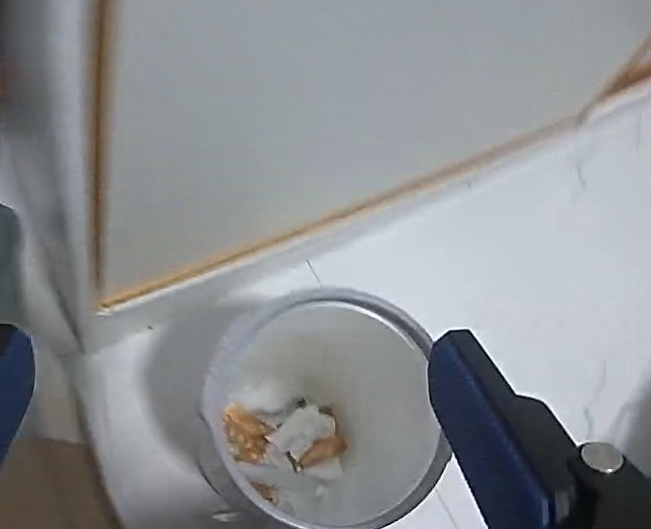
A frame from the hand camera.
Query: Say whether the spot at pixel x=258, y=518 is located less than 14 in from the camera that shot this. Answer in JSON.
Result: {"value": false}
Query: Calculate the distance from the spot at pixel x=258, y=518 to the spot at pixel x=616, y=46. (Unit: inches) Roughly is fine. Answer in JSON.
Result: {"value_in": 29}
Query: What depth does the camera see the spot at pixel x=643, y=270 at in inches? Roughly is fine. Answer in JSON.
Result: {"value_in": 41}
